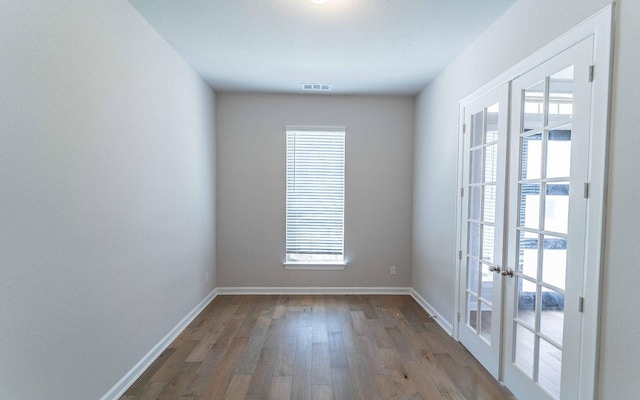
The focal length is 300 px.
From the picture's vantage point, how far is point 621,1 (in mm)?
1443

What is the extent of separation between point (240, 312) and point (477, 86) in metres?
3.57

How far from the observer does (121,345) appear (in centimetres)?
219

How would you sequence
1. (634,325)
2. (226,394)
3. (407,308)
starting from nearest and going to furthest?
(634,325) → (226,394) → (407,308)

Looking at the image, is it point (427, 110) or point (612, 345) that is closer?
point (612, 345)

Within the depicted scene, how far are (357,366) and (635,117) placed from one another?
7.97ft

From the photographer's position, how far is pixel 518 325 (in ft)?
7.18

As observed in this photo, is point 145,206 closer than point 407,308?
Yes

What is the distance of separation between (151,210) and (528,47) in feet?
10.3

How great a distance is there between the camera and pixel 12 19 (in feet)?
4.57

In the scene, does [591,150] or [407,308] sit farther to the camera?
[407,308]

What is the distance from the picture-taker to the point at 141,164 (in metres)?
2.43

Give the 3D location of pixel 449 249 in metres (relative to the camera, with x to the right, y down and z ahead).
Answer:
(1.40, 0.54, 3.26)

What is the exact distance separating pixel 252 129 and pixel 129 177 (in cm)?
229

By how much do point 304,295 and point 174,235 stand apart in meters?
2.09

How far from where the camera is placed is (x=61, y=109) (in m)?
1.66

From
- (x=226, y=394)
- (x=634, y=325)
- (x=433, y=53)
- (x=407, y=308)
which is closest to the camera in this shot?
(x=634, y=325)

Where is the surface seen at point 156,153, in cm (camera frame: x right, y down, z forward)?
(-145, -41, 267)

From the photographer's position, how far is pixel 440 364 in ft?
8.58

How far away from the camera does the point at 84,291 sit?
183 cm

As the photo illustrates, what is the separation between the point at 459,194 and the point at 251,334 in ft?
8.48

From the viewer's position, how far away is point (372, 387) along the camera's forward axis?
90.1 inches

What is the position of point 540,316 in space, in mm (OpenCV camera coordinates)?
(1443, 763, 1972)
